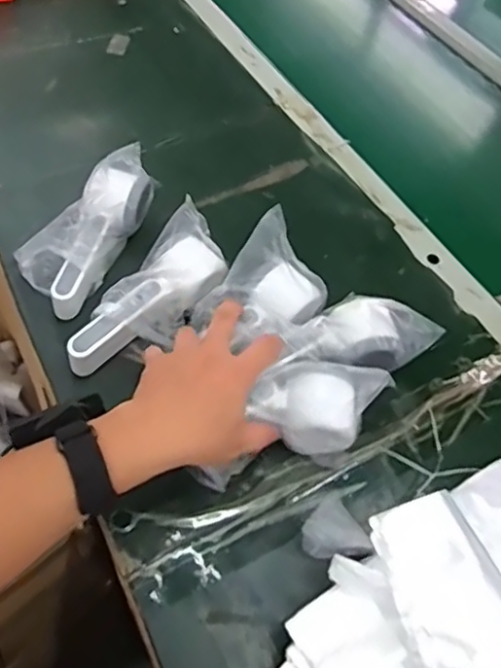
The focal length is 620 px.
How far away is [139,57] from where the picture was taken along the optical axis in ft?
2.617

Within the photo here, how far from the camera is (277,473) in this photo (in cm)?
53.7

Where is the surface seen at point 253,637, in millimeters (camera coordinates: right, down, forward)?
(-2, 206, 474)

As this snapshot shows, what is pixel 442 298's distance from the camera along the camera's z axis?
25.65 inches

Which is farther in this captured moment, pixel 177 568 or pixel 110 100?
pixel 110 100

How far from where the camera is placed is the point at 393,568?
44.3 cm

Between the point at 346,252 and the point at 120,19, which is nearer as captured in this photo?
the point at 346,252

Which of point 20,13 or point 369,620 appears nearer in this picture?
point 369,620

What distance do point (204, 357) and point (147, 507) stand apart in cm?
12.6

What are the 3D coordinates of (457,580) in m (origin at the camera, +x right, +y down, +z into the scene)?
(0.127, 0.150, 0.438)

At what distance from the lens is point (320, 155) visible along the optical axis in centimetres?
73.8

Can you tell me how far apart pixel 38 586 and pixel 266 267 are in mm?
359

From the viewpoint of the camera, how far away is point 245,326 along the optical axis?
1.771 feet

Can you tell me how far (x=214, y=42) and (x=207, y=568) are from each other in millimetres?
668

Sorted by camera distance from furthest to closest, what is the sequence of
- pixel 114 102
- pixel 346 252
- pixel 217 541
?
pixel 114 102 → pixel 346 252 → pixel 217 541

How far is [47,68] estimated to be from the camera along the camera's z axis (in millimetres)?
752

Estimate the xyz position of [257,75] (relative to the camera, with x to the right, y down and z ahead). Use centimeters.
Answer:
(0.9, -35.4, 80.5)

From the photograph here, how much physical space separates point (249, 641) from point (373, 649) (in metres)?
0.085

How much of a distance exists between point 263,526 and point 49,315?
10.29 inches

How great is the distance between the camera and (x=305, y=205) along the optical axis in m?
0.693

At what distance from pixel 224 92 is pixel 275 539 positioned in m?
0.543

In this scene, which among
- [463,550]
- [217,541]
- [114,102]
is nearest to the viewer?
[463,550]

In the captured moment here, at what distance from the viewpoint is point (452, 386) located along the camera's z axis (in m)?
0.596
